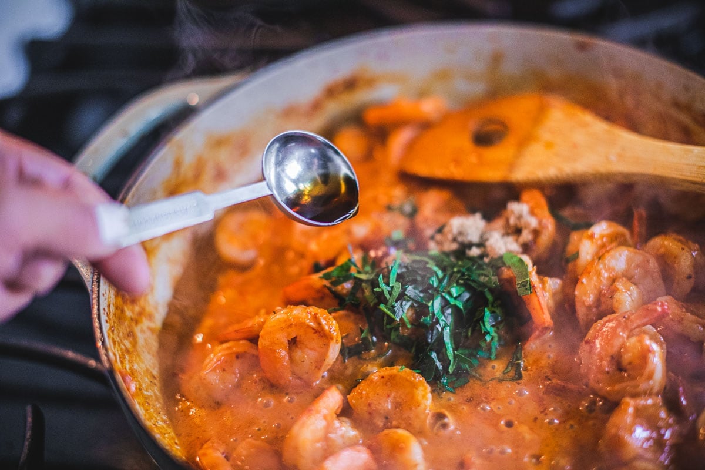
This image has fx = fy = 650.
the spoon handle @ (182, 212) span across: 12 mm
depth of the spoon handle @ (182, 212): 236 mm
distant one of the pan handle @ (140, 126), the chopped green herb @ (429, 309): the pan handle
width across the shrimp @ (625, 353): 38 mm
